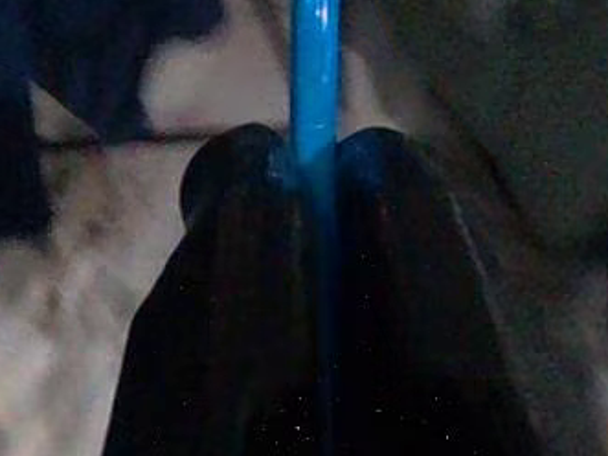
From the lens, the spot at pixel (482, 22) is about 0.791 m away.
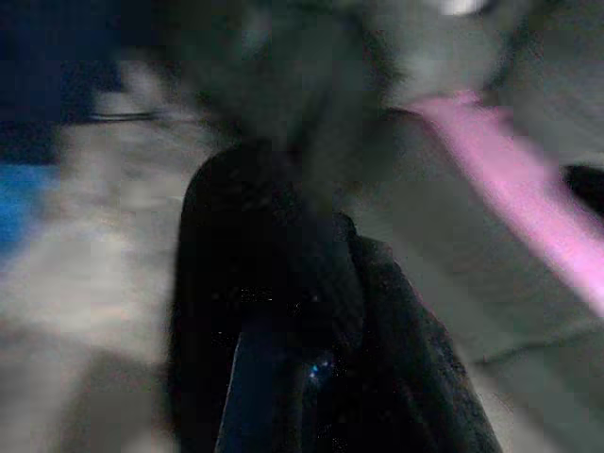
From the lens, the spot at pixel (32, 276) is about 0.755 m away.
